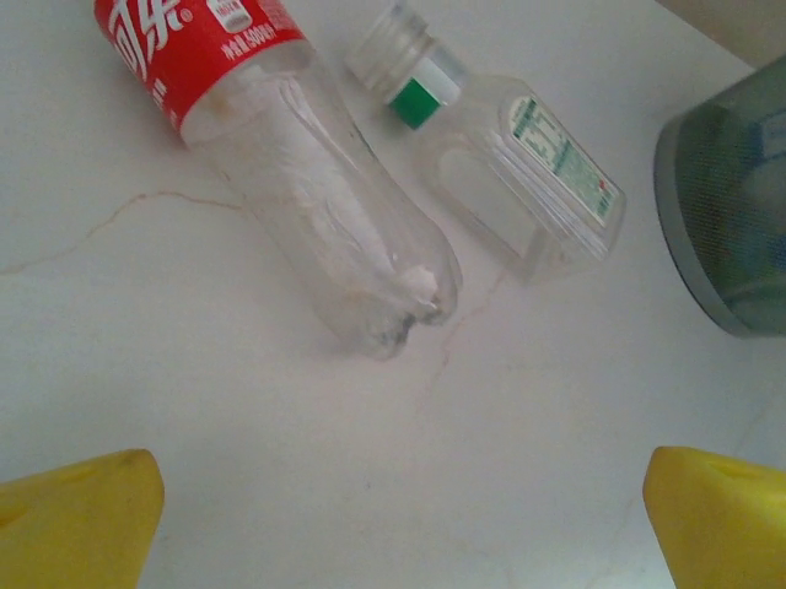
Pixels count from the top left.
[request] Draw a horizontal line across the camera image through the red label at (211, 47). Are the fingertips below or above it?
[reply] Below.
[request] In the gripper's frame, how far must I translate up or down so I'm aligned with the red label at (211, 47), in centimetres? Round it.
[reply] 8 cm up.
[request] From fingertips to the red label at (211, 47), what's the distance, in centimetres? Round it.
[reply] 15 cm.
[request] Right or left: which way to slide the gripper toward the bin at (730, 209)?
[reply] Right.
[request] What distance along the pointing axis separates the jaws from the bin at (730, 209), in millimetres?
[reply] 266 mm.
